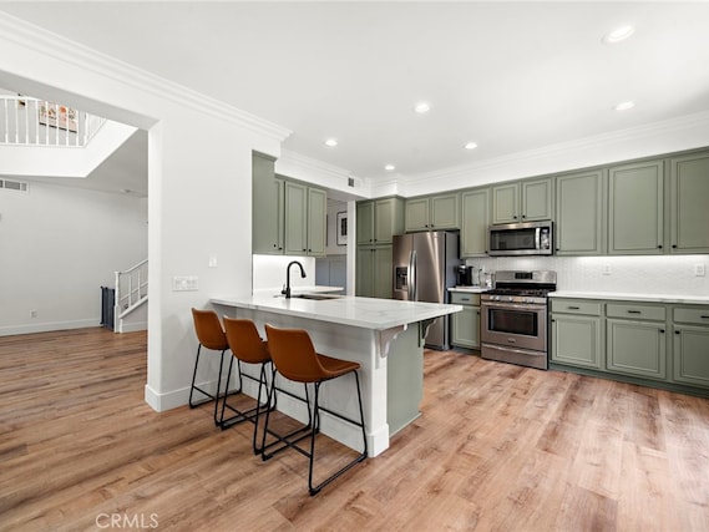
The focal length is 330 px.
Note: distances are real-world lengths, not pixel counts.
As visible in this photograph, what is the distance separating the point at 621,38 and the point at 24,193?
832cm

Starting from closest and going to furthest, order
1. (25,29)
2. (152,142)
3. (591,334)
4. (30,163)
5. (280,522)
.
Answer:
(280,522) < (25,29) < (152,142) < (591,334) < (30,163)

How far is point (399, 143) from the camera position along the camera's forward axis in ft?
13.6

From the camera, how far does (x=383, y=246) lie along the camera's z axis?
18.6 ft

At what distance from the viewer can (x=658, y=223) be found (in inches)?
139

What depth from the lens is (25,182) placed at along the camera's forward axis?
5.83 metres

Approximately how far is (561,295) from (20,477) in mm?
4852

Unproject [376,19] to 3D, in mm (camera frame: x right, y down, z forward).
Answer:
(140, -1533, 2068)

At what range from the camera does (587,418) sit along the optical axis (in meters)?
2.72

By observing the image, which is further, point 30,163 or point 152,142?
point 30,163

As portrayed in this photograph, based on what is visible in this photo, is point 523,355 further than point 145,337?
No

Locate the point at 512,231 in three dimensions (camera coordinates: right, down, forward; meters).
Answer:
(2.14, -0.47, 4.49)

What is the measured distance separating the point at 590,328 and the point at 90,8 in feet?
16.7

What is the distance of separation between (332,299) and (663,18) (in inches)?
117

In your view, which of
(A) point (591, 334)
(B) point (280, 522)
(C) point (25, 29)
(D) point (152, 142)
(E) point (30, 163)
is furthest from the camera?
(E) point (30, 163)

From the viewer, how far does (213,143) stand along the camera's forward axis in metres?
3.19

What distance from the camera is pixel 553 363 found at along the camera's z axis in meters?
3.96

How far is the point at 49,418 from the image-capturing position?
2.71 m

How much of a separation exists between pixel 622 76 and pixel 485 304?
8.95 ft

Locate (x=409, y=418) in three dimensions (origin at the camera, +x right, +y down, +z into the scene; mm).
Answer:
(427, 1181, 2590)

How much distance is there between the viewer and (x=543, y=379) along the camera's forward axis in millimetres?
3658

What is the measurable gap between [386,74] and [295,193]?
2283 mm

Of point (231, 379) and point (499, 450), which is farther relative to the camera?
point (231, 379)
